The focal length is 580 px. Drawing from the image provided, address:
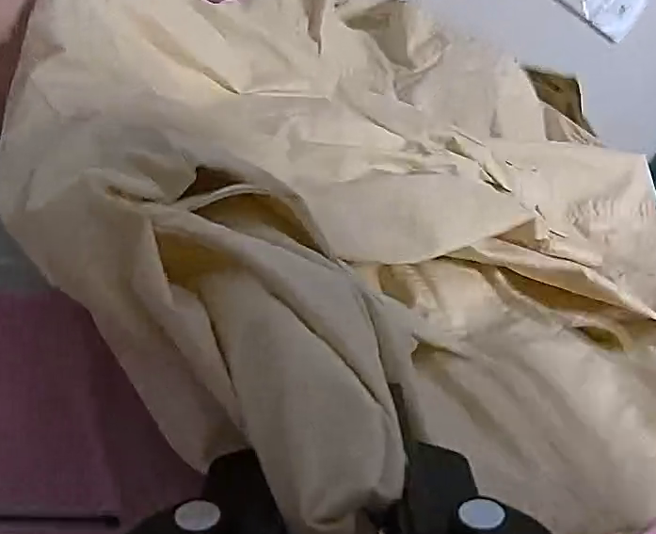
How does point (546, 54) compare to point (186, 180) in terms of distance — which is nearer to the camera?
point (186, 180)

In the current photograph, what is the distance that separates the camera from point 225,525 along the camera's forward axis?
77mm

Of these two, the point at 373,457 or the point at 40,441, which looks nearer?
the point at 373,457

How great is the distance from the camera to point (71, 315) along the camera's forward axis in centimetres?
20.0

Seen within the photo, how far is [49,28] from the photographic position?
0.663 feet

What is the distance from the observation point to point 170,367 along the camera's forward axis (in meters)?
0.117

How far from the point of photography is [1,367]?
0.171 meters

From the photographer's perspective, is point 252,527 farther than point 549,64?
No

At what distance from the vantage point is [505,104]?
475 millimetres

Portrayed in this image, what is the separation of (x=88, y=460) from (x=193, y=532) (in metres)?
0.112

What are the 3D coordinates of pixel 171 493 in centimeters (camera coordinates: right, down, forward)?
(-5.1, 7.4, 17.3)

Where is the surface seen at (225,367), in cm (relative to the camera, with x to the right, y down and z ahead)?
(-1.9, 1.9, 10.6)

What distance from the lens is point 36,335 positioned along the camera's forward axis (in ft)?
0.611

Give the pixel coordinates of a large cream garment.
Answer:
(360, 217)

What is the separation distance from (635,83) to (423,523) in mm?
920

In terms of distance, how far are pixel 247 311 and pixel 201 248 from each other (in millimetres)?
19

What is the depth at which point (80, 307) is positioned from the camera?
0.204m
